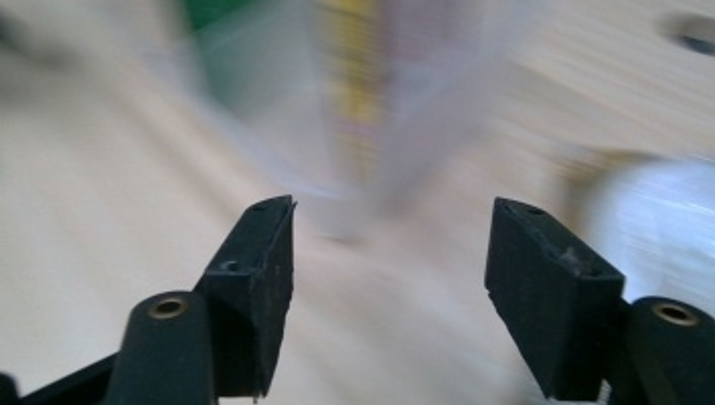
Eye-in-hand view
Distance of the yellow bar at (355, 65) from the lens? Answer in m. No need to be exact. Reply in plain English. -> About 0.16 m.
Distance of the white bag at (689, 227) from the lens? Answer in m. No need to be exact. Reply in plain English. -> About 0.18 m.
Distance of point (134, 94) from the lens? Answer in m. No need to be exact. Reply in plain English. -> About 0.29 m.
